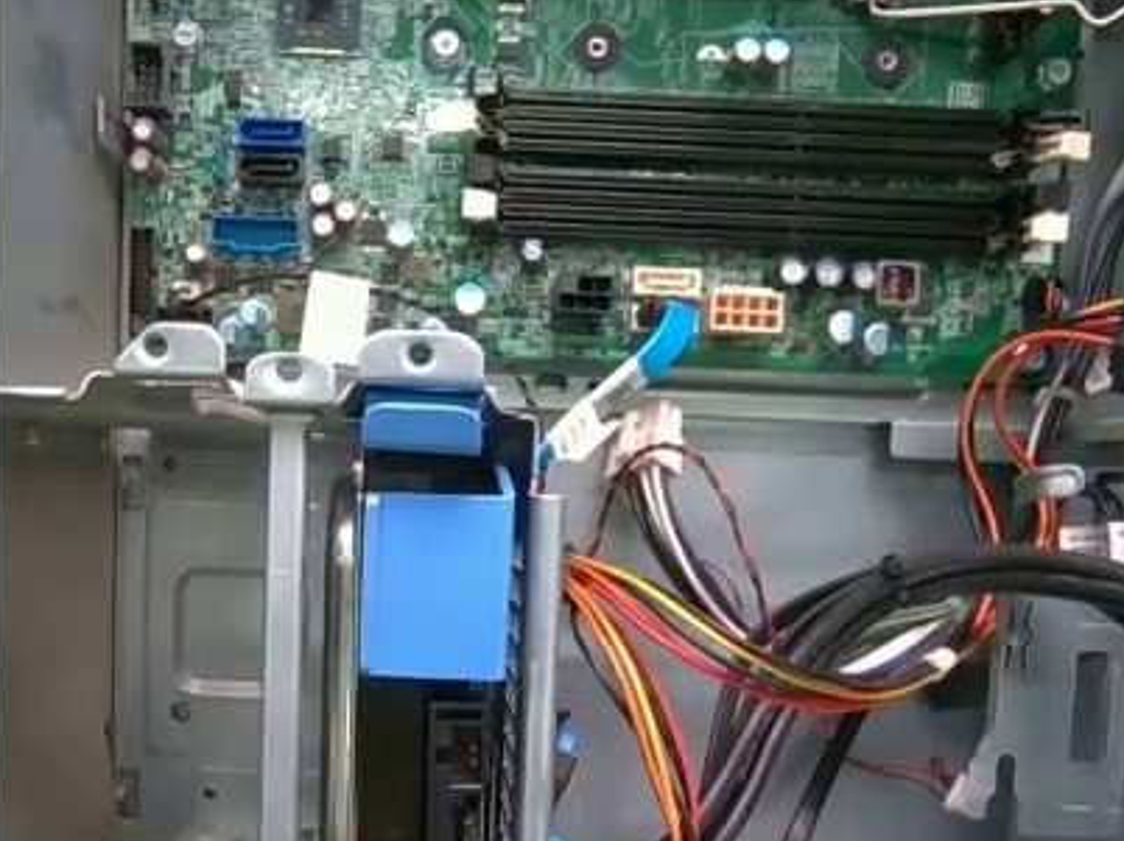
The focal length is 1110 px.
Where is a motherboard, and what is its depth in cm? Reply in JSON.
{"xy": [546, 110], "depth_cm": 27.6}
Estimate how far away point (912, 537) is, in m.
0.303
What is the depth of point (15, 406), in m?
0.161
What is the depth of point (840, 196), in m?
0.278
